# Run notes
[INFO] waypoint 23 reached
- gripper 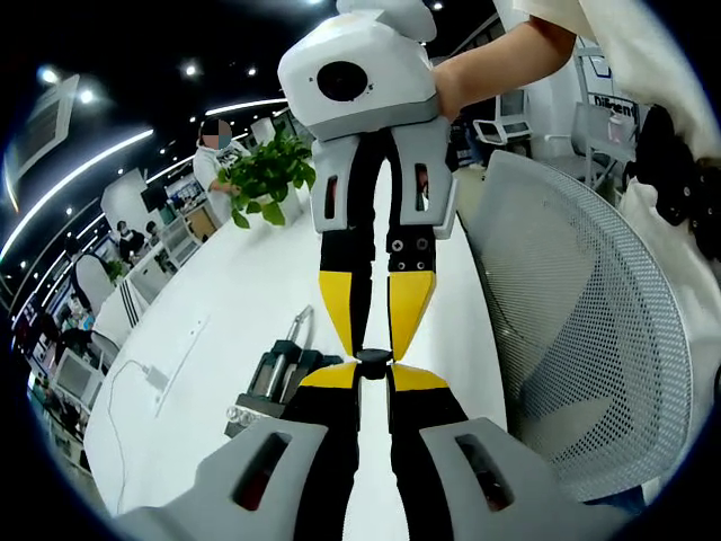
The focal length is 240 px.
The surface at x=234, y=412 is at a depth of twenty centimetres.
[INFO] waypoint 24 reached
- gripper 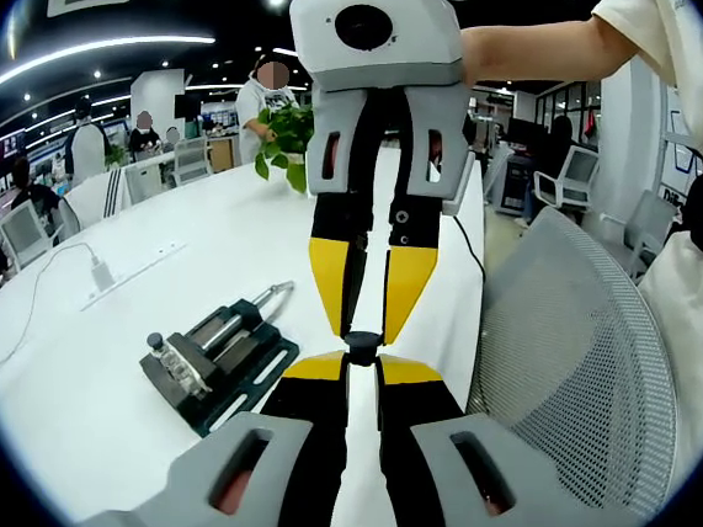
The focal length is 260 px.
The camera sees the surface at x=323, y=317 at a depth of thirty-three centimetres.
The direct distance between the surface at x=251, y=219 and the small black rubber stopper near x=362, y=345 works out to fifty-seven centimetres.
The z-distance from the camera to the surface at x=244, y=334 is twenty-six centimetres.
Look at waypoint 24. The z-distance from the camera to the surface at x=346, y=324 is twelve centimetres.
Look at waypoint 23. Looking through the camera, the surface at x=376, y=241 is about forty-nine centimetres away.
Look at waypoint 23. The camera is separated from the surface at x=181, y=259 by two hundred fifty-three centimetres.
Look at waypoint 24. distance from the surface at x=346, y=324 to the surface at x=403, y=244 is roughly five centimetres
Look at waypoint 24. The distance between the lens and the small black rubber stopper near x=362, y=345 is twelve centimetres.
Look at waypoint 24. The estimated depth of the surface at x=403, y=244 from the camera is eleven centimetres.
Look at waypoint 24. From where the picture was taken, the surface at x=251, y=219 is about sixty-one centimetres away.
